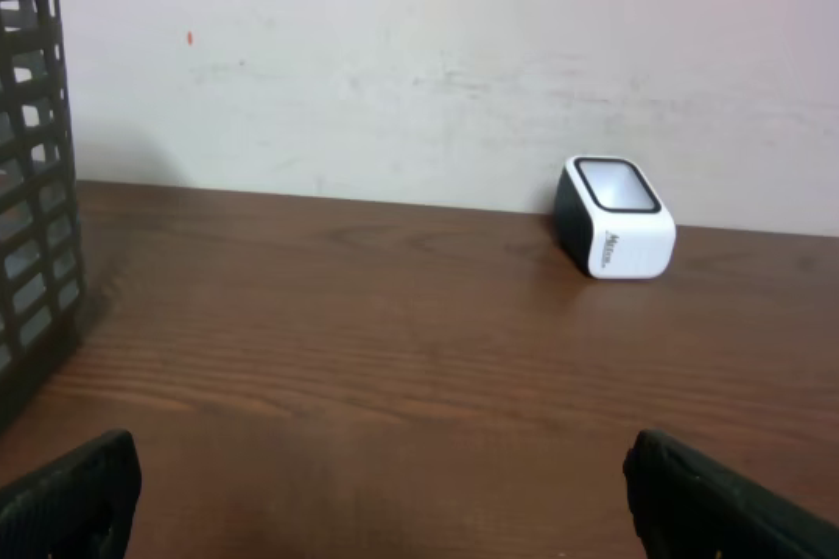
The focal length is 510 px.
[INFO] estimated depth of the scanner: 46.4cm
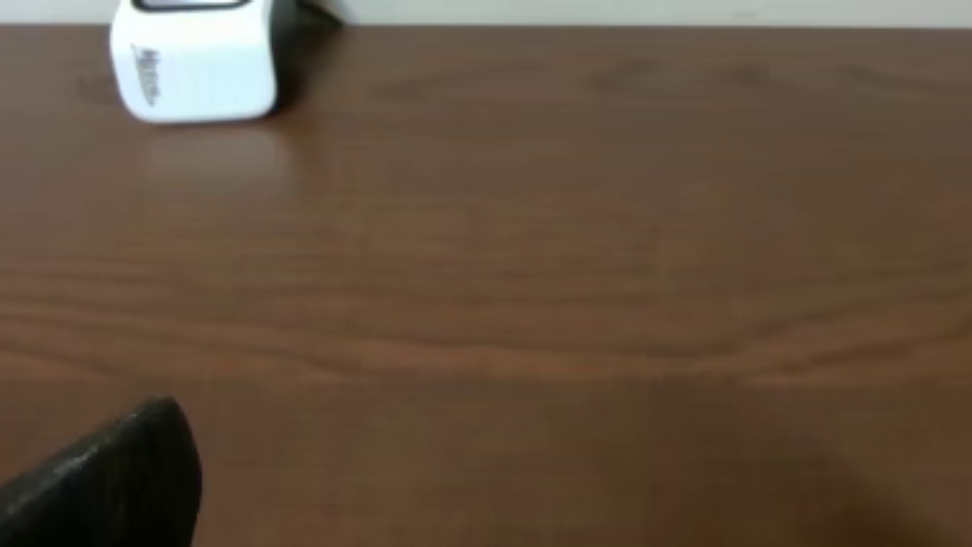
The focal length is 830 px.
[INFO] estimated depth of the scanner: 45.5cm
